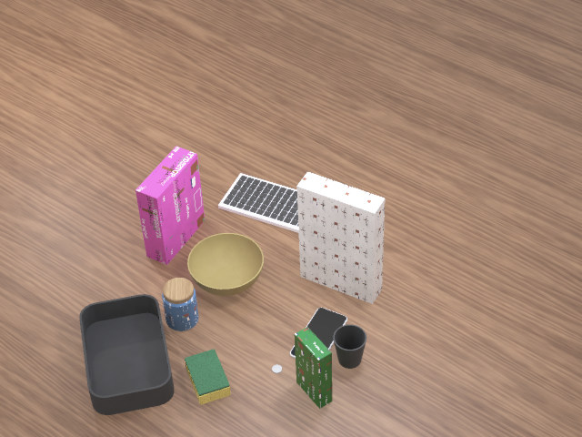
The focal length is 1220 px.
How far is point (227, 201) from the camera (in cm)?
314.4
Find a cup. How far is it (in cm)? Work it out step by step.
Location: (349, 345)
Edges: (349, 324), (349, 368)
Apparent span = 368 − 324 = 44 px
Actual span ≈ 9.8 cm
Depth = focal length × actual span / apparent span = 1220 × 9.8 / 44 = 271.7 cm
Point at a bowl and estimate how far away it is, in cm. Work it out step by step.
Location: (225, 263)
Edges: (187, 264), (263, 264)
Apparent span = 263 − 187 = 76 px
Actual span ≈ 18.2 cm
Depth = focal length × actual span / apparent span = 1220 × 18.2 / 76 = 292.2 cm
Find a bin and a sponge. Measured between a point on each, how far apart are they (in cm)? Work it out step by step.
Bin: at (125, 354), depth ≈ 282.3 cm
Sponge: at (207, 376), depth ≈ 272.7 cm
Offset in the image plane ≈ 19.9 cm
Depth offset = 282.3 − 272.7 = 9.6 cm
Distance = √(offset in the image plane² + depth offset²) = √(19.9² + 9.6²) = 22.1 cm
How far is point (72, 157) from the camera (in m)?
3.304
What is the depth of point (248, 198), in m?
3.151
